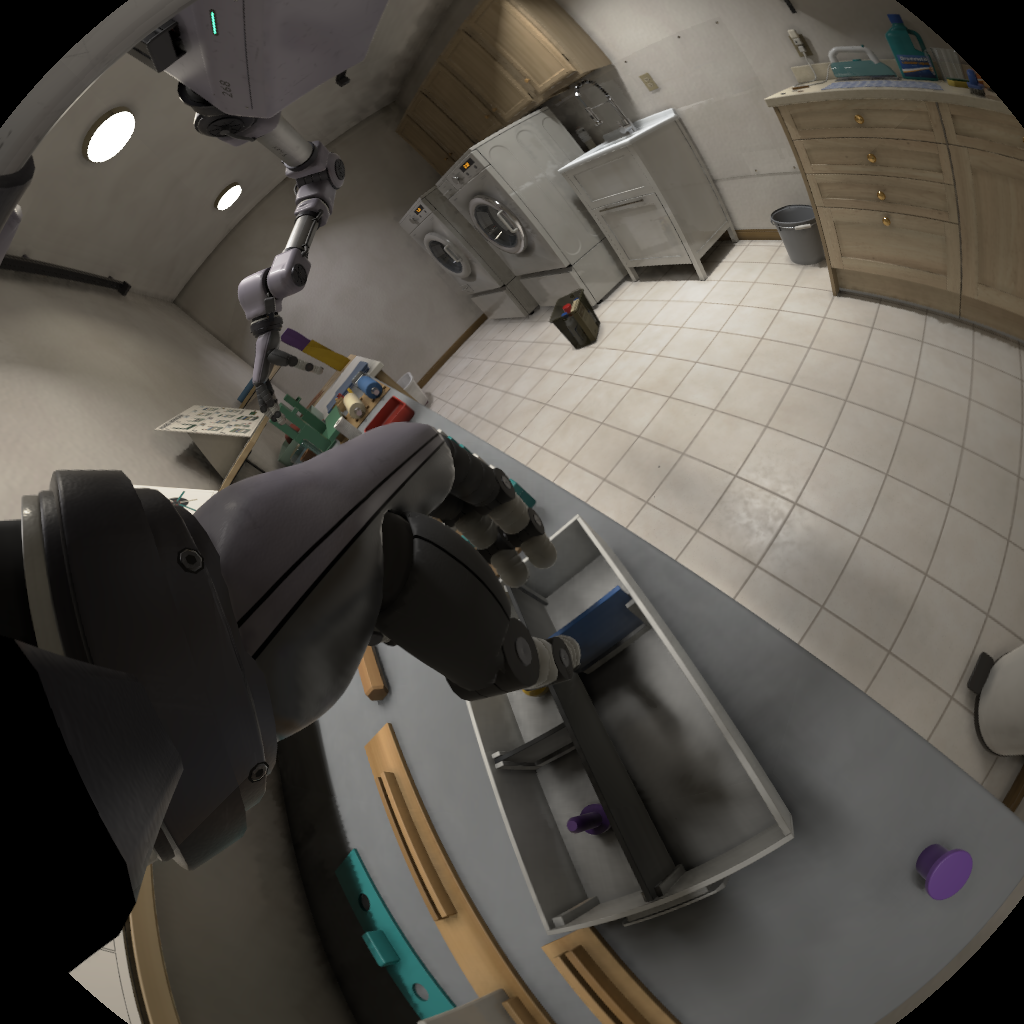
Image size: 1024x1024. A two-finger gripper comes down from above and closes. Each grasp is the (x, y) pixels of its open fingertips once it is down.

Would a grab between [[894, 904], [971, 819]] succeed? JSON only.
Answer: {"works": true}

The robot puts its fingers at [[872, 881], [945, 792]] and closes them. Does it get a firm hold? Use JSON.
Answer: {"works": false, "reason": "slips"}

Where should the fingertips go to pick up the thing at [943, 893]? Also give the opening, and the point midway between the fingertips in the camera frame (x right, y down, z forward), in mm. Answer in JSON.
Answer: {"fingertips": [[900, 899], [964, 821]], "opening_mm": 47, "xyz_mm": [194, 161, 38]}

